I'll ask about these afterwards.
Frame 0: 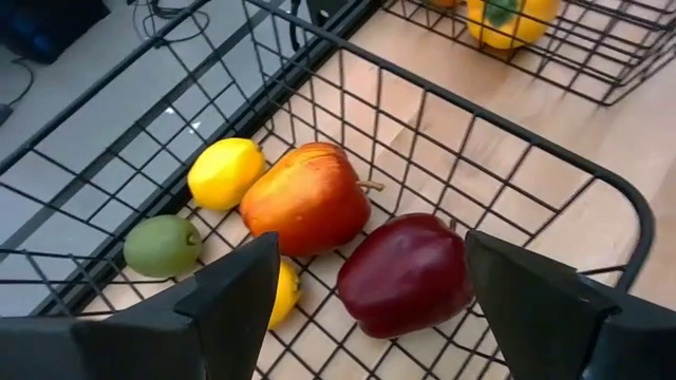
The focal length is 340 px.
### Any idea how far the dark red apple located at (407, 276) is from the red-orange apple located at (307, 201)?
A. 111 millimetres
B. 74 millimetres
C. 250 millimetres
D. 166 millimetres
B

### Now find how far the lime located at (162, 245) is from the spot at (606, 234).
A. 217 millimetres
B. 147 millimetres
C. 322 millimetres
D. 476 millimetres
C

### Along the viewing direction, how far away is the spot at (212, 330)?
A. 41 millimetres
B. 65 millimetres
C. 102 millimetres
B

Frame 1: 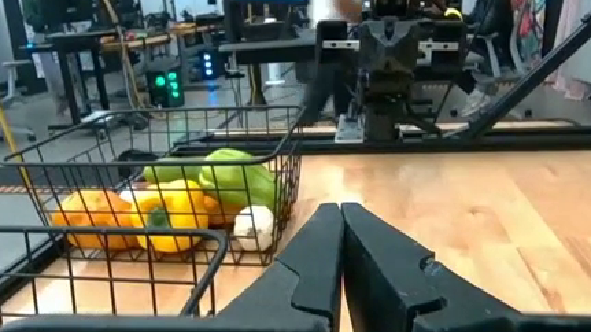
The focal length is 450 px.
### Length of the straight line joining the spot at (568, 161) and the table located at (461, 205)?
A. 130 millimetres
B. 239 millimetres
B

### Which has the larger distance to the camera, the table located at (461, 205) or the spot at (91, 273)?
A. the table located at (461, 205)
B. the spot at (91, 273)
A

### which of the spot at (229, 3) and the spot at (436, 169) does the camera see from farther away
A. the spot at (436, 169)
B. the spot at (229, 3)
B

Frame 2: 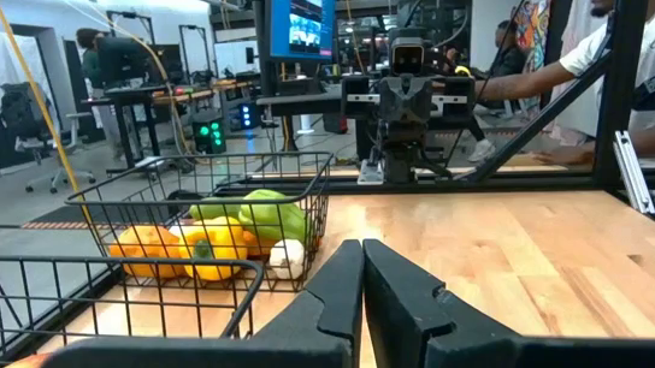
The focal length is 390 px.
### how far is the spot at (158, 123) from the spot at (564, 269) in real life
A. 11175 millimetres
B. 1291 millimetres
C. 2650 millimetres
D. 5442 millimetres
D

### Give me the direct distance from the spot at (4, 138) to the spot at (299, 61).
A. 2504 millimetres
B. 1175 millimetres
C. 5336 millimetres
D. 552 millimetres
C

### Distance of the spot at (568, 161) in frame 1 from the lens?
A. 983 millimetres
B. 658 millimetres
B

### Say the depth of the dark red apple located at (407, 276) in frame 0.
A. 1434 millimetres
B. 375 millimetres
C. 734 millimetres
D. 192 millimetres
D

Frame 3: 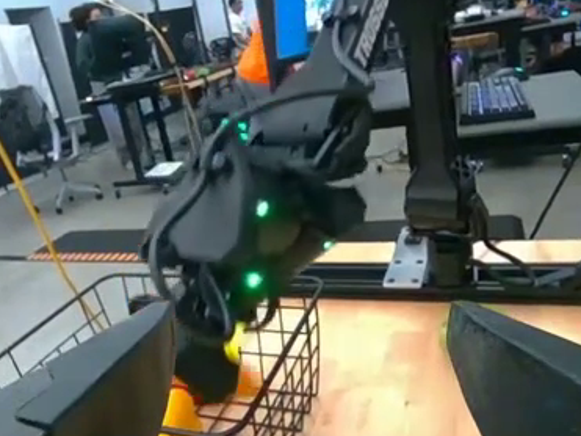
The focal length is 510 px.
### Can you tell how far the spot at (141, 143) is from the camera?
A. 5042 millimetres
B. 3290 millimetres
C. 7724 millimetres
A

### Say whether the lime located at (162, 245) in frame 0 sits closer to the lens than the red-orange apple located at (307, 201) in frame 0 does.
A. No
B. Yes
A

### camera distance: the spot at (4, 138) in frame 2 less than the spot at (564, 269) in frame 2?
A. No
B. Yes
A

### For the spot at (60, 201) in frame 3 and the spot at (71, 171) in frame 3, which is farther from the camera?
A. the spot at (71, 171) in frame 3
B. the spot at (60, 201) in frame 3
A

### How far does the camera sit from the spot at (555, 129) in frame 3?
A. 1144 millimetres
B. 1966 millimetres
A

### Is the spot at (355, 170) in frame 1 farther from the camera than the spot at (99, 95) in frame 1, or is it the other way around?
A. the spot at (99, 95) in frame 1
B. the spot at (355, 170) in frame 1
A

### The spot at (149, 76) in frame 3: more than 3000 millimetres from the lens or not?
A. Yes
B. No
A

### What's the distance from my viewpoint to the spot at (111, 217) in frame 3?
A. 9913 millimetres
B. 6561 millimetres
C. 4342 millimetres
C

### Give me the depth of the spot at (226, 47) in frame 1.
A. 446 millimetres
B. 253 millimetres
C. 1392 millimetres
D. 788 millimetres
C

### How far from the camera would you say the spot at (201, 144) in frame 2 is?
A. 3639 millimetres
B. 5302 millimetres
B

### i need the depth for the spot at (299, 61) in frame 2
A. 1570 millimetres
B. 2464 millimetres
A

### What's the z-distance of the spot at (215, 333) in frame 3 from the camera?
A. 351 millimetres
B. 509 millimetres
A

